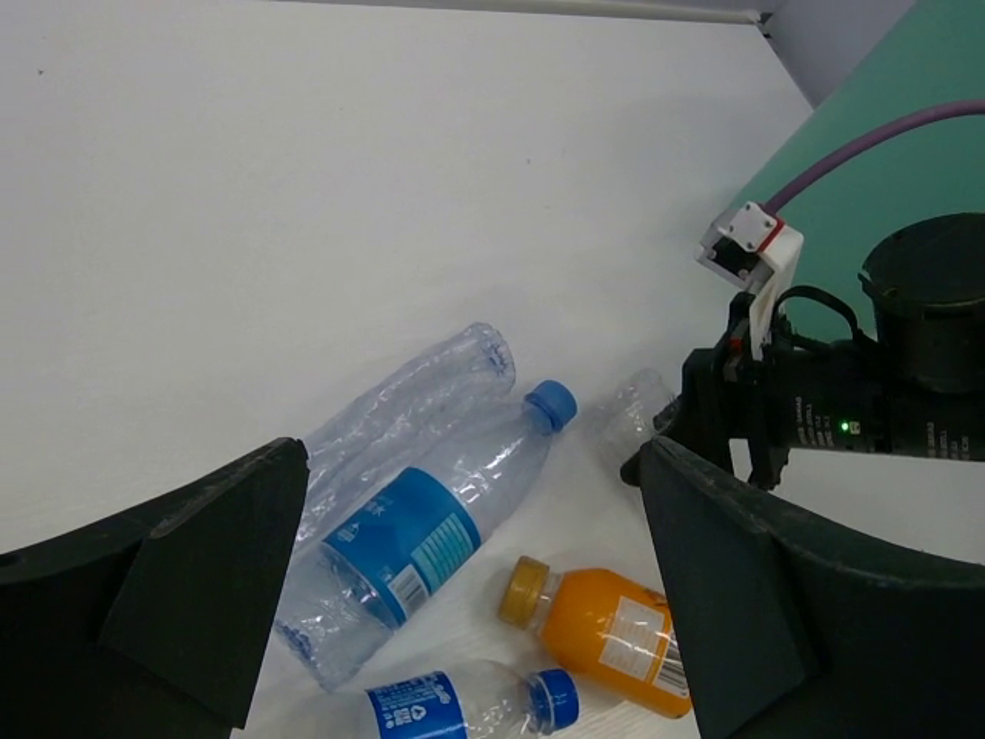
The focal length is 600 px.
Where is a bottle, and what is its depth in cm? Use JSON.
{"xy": [604, 627], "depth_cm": 32.9}
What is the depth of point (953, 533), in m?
0.531
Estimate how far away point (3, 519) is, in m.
0.301
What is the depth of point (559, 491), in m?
0.414
